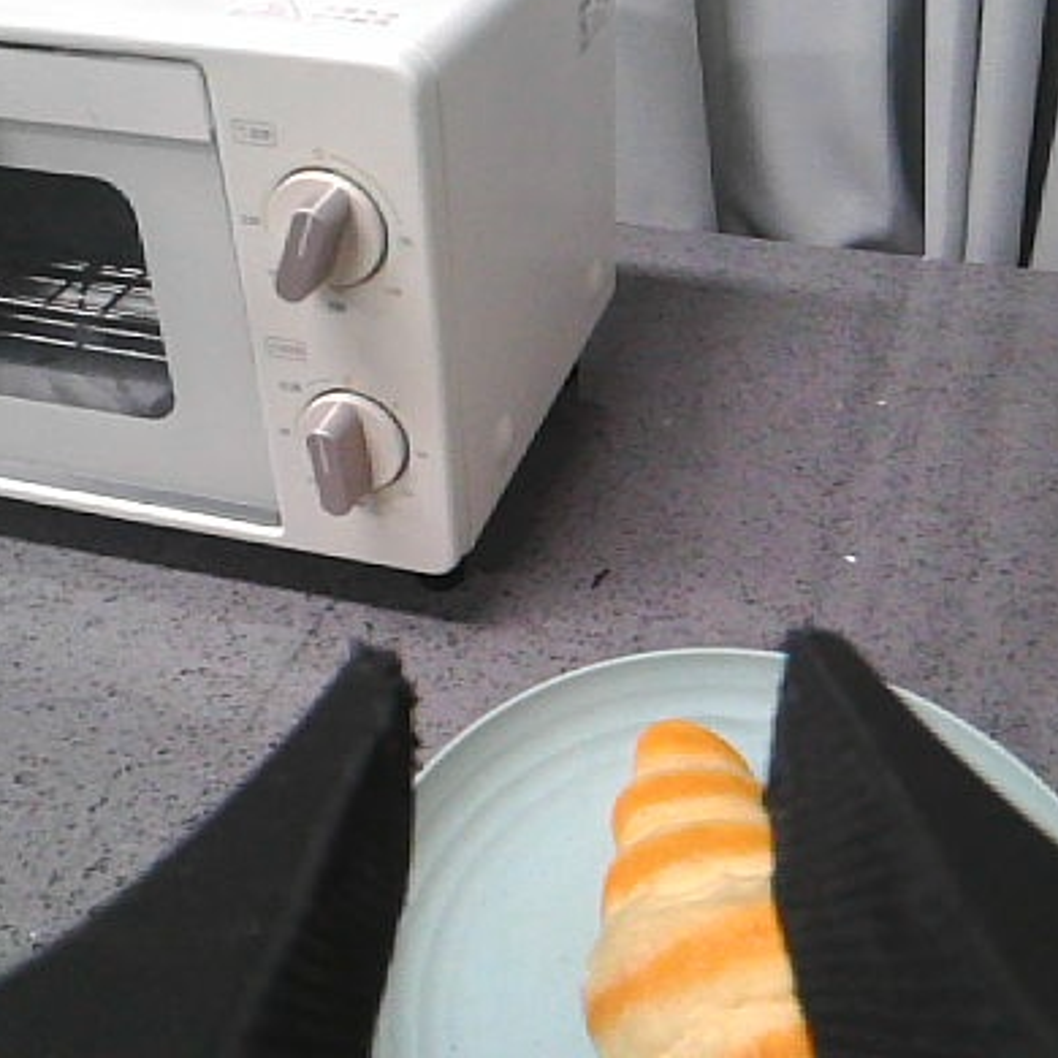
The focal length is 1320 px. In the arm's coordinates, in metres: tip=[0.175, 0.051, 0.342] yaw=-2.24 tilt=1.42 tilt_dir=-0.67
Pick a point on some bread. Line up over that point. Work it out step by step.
Bread: pixel (682, 899)
Where the gripper would land: below the image
Gap right in the image ≈ 0.014 m
Gap up in the image ≈ 0.131 m
Image right, in the arm's axes = (cos(yaw), sin(yaw)) = (cos(-2.24), sin(-2.24)) = (-0.620, -0.784)
Image up, in the arm's axes = (-sin(yaw), cos(yaw)) = (0.784, -0.620)
Move = gap right × image right + gap up × image up = 0.014 × (-0.620, -0.784) + 0.131 × (0.784, -0.620) = (0.094, -0.092) m
Goal = tip + move = (0.175, 0.051) + (0.094, -0.092) = (0.269, -0.041) m
Distance to move = √(0.094² + (-0.092)²) = 0.132 m
Lined up to begin with (within 0.02 m)? 0.132 ≥ 0.02, so no
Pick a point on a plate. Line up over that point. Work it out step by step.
Plate: pixel (516, 899)
Where the gripper would land: below the image
Gap right in the image ≈ -0.030 m
Gap up in the image ≈ 0.162 m
Image right, in the arm's axes = (cos(yaw), sin(yaw)) = (cos(-2.24), sin(-2.24)) = (-0.620, -0.784)
Image up, in the arm's axes = (-sin(yaw), cos(yaw)) = (0.784, -0.620)
Move = gap right × image right + gap up × image up = -0.030 × (-0.620, -0.784) + 0.162 × (0.784, -0.620) = (0.146, -0.077) m
Goal = tip + move = (0.175, 0.051) + (0.146, -0.077) = (0.321, -0.026) m
Distance to move = √(0.146² + (-0.077)²) = 0.165 m
Lined up to begin with (within 0.02 m)? 0.165 ≥ 0.02, so no
